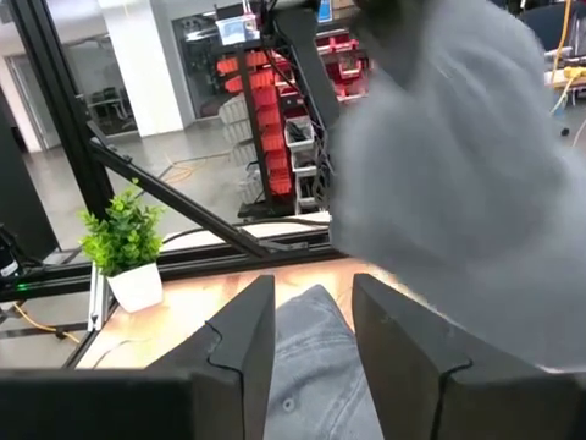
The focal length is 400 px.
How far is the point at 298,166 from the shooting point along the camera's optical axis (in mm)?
2477

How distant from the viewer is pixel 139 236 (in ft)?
1.72

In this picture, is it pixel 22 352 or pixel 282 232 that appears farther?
pixel 22 352

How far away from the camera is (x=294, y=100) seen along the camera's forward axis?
266.0cm

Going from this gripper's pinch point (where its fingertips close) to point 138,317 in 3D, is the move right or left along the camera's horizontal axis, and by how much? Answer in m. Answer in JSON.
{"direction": "left", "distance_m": 0.226}

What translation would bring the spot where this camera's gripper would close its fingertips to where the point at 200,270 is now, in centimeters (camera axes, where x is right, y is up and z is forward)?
(-15.3, -6.2, 51.0)

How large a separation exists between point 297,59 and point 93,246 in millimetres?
392

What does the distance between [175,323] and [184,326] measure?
2.1cm

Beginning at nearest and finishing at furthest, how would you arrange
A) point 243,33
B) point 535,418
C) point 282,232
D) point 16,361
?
point 535,418
point 282,232
point 16,361
point 243,33

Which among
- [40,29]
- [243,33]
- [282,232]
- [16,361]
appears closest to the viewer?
[40,29]

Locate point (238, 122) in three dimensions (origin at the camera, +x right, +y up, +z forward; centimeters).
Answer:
(-41.5, 73.4, 294.8)

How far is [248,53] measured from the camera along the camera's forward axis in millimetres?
2629

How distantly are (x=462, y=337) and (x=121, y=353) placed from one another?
49.8cm

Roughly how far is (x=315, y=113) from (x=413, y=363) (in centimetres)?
53.2

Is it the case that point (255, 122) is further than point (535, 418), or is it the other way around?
point (255, 122)

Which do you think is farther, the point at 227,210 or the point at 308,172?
the point at 227,210

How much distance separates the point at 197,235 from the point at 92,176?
0.23m

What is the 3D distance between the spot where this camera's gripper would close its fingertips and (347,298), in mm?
408

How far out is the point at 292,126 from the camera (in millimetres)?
2583

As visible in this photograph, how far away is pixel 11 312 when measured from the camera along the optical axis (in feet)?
8.29

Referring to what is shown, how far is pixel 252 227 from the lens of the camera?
2.415ft

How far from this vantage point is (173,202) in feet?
1.89

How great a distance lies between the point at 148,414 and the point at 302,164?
248.0 cm

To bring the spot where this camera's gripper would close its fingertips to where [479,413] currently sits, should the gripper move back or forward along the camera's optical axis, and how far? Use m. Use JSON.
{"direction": "back", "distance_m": 0.060}

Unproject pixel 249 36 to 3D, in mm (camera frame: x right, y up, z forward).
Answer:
(-299, 1255, 2657)

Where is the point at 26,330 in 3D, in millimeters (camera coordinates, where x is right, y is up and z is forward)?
(-1633, -675, 2291)

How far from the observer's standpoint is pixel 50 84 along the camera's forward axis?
506 millimetres
